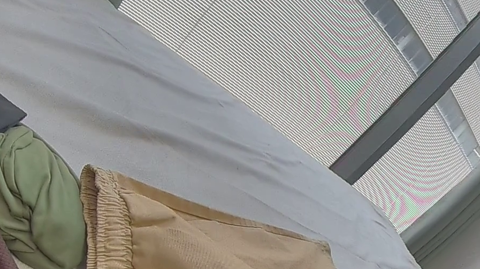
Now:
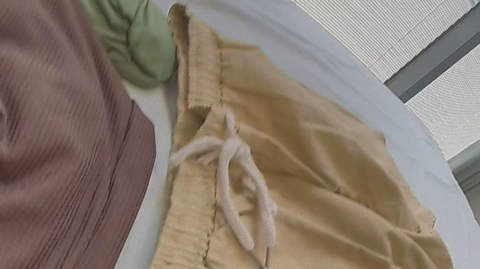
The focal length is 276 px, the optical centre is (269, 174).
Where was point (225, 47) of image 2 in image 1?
[136, 225]
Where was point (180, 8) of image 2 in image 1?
[91, 172]
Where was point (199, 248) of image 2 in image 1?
out of view
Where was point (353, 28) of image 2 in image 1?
[298, 116]
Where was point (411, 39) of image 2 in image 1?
[355, 122]
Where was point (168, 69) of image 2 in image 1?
[77, 253]
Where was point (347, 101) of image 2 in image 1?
[289, 213]
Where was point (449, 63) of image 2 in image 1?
[393, 141]
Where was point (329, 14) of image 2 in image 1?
[274, 105]
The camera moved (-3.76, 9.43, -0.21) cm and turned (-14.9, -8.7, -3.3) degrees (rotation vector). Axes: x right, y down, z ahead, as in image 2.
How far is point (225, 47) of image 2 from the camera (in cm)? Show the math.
Same point in image 1: (136, 225)
Lens distortion: too large to triangulate
Depth by eye ≈ 23.9 cm
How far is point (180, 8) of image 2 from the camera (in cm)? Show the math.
Same point in image 1: (91, 172)
Lens distortion: too large to triangulate
Depth by eye ≈ 24.2 cm
